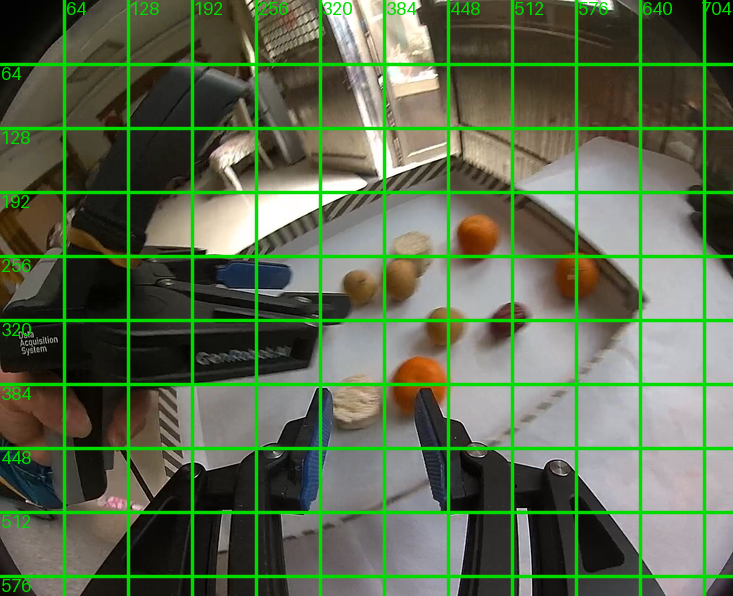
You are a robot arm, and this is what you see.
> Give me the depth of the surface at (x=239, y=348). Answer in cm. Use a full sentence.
The camera is separated from the surface at (x=239, y=348) by 8.4 cm.
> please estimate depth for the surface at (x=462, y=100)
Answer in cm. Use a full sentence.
Along the camera's viewing axis, the surface at (x=462, y=100) is 72.6 cm out.
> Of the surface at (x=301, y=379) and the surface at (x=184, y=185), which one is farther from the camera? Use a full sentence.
Measured from the camera, the farther of the surface at (x=184, y=185) and the surface at (x=301, y=379) is the surface at (x=184, y=185).
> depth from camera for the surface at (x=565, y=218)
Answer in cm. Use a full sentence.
Looking through the camera, the surface at (x=565, y=218) is about 20.7 cm away.
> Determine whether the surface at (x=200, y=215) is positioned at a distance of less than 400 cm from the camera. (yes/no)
yes
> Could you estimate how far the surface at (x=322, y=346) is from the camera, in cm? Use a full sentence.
The distance from the camera to the surface at (x=322, y=346) is 19.5 cm.
